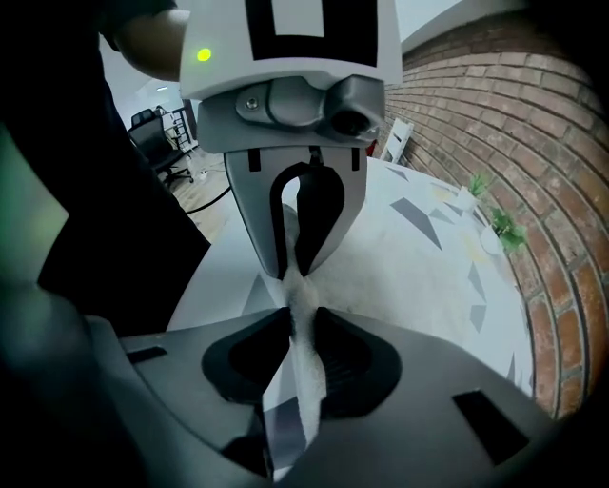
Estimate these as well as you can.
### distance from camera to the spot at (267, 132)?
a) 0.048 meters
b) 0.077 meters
b)

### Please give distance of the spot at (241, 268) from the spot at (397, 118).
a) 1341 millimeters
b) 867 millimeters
a)

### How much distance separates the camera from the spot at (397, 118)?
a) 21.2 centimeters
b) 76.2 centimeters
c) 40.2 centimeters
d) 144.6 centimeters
b)

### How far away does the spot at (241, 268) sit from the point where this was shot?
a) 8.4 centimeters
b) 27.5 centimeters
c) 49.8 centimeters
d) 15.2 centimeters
d)

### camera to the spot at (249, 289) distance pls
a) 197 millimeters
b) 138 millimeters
b)

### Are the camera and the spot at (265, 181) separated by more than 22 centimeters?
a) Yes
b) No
b)

